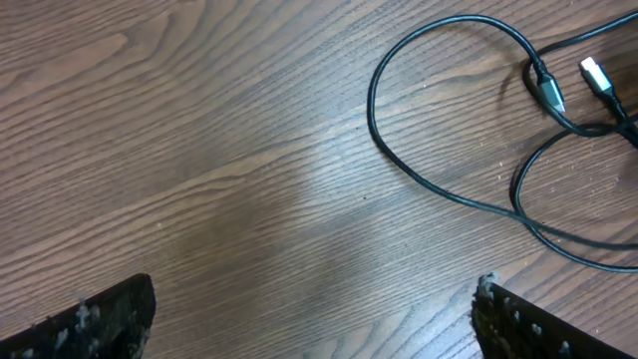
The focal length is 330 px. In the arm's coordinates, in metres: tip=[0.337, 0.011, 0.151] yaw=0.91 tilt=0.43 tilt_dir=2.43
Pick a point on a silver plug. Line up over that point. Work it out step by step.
Silver plug: pixel (595, 74)
Spot straight below the gripper: (314, 219)
Offset right in the image ≈ 0.220 m
Offset up in the image ≈ 0.115 m
Image right, in the arm's axes = (cos(yaw), sin(yaw)) = (cos(0.91), sin(0.91)) = (0.614, 0.790)
Image up, in the arm's axes = (-sin(yaw), cos(yaw)) = (-0.790, 0.614)
Move = offset right × image right + offset up × image up = 0.220 × (0.614, 0.790) + 0.115 × (-0.790, 0.614) = (0.044, 0.244) m
New position = tip + move = (0.337, 0.011) + (0.044, 0.244) = (0.381, 0.255) m
Distance to move = √(0.044² + 0.244²) = 0.248 m
Lined up already (within 0.02 m)? 0.248 ≥ 0.02, so no
